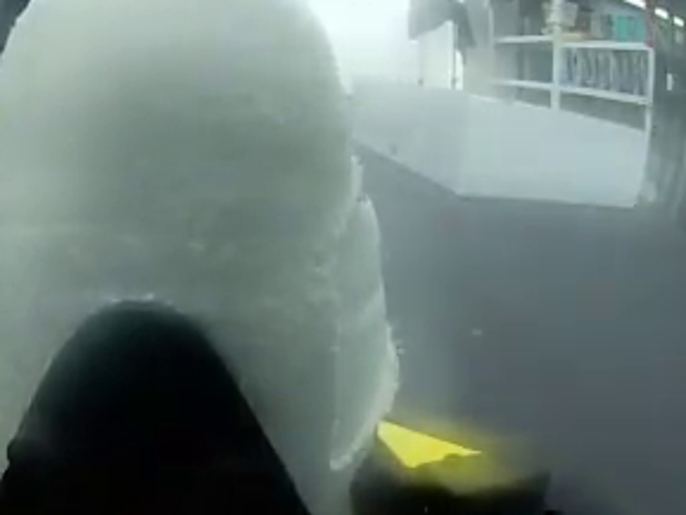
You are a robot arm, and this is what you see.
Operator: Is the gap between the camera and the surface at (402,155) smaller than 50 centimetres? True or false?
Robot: False
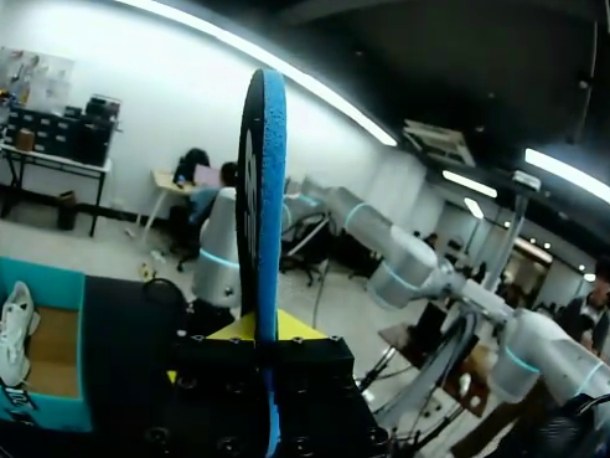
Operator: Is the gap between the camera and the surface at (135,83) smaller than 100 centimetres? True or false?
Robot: False
